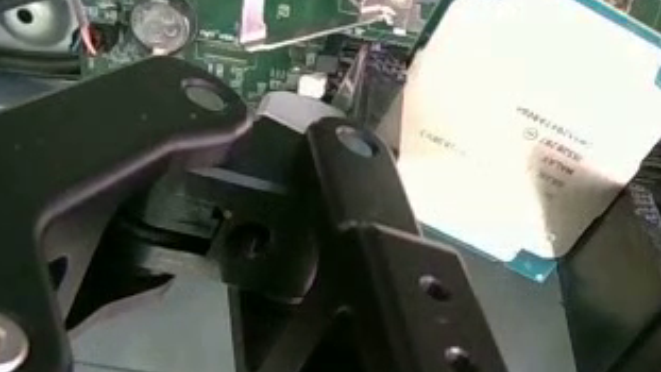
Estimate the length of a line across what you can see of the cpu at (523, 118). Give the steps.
True size ~ 4.5 cm
Edge pixels: (415, 57), (629, 179)
Apparent size = sqrt((629 - 415)**2 + (179 - 57)**2) = 246 px
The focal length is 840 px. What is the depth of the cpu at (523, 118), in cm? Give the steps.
Depth = focal length * true size / apparent size = 840 * 4.5 / 246 = 15.4 cm
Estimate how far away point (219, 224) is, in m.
0.108
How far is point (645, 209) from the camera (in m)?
0.150
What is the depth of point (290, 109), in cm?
12.8
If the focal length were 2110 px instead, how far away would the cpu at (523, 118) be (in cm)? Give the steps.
Depth = focal length * true size / apparent size = 2110 * 4.5 / 246 = 38.6 cm
